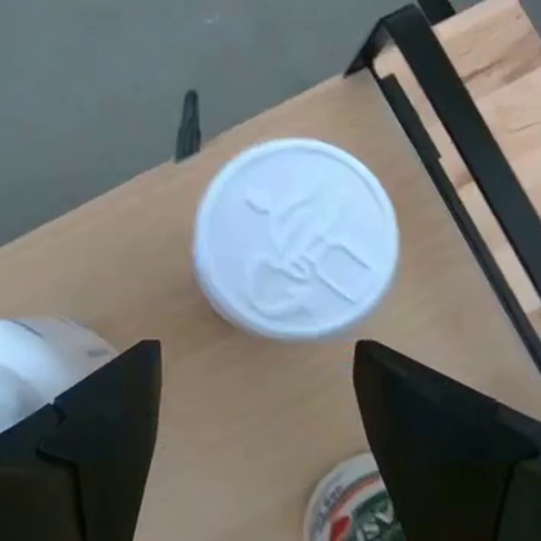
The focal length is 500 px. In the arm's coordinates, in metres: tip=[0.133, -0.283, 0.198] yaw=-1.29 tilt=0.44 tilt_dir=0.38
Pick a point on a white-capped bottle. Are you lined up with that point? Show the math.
White-capped bottle: at (297, 259)
Where the gripper would land: (255, 342)
Error right in the image ~ 0.006 m
Error up in the image ~ 0.020 m
Image right, in the arm's axes = (cos(yaw), sin(yaw)) = (cos(-1.29), sin(-1.29)) = (0.277, -0.961)
Image up, in the arm's axes = (-sin(yaw), cos(yaw)) = (0.961, 0.277)
Move = error right * image right + error up * image up = 0.006 * (0.277, -0.961) + 0.020 * (0.961, 0.277) = (0.021, 0.000) m
New position = tip + move = (0.133, -0.283) + (0.021, 0.000) = (0.154, -0.283) m
Distance to move = sqrt(0.021**2 + 0.000**2) = 0.021 m
Lined up (within 0.02 m)? 0.021 >= 0.02, so no
